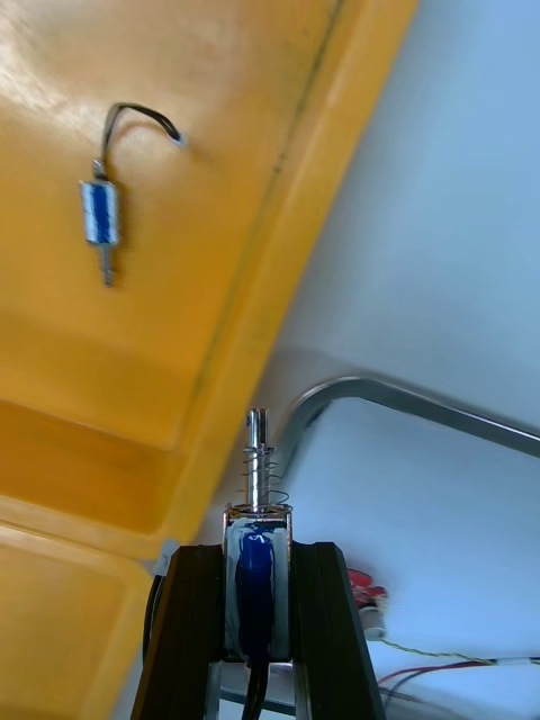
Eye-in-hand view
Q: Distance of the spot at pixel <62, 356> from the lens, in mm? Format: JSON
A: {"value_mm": 249}
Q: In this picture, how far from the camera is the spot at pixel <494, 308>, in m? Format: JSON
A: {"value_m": 0.247}
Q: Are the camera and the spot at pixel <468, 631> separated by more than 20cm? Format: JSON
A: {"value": true}
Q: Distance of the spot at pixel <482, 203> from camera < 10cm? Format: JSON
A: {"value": false}
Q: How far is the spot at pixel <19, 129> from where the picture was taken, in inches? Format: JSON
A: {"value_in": 8.3}
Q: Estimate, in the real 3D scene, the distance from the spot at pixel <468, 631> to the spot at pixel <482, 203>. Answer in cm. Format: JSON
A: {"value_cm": 30.2}
